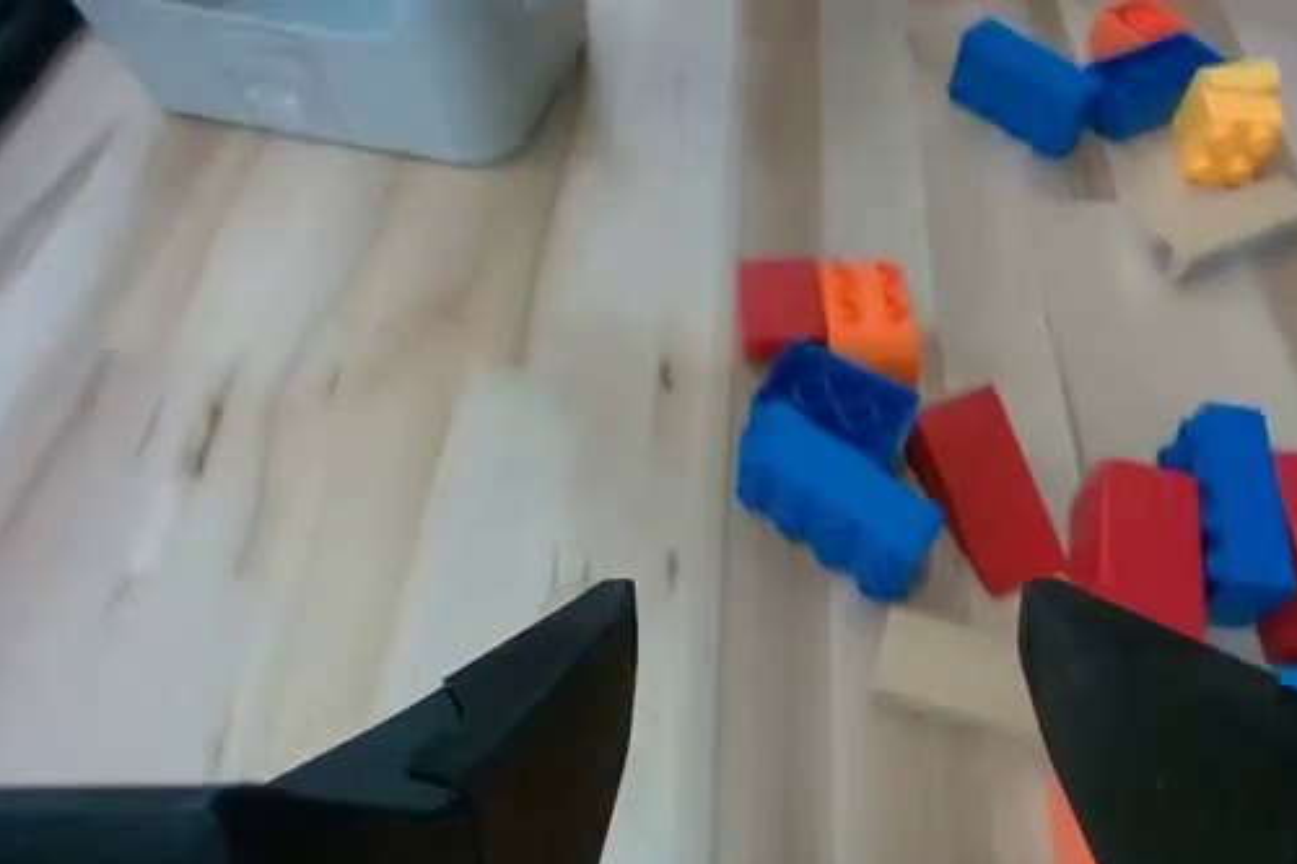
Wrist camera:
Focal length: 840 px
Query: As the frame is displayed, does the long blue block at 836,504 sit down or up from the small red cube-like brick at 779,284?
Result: Down
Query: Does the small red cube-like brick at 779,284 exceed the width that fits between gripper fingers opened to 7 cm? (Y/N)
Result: N
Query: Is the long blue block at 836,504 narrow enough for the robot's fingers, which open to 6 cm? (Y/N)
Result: Y
